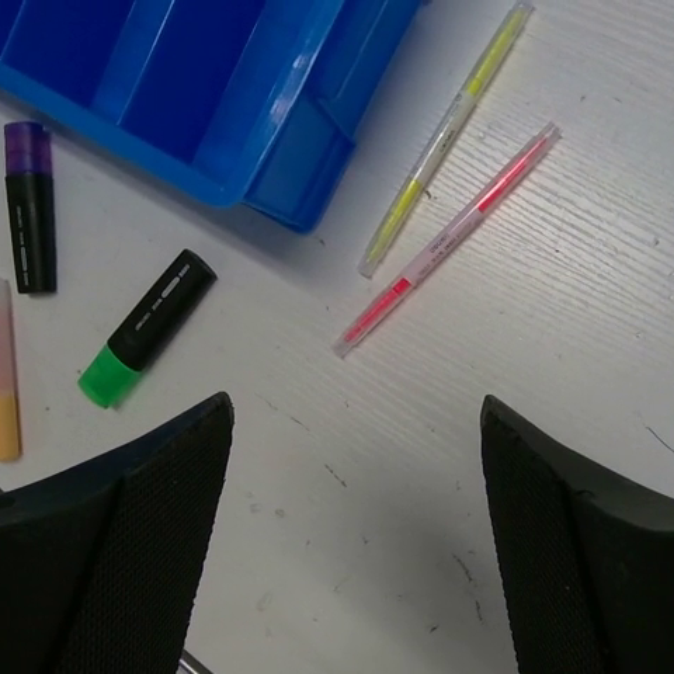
### Can you tell me whether the yellow pen at (497, 49) or the purple pen at (30, 169) is closer to the camera? Return JSON.
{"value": "yellow pen"}

### 4 cm: is the purple pen at (30, 169) wider than that? Return JSON.
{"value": false}

### How far is the pink pen at (541, 143) from the blue tray at (235, 98), in cm? Return JSON.
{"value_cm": 16.7}

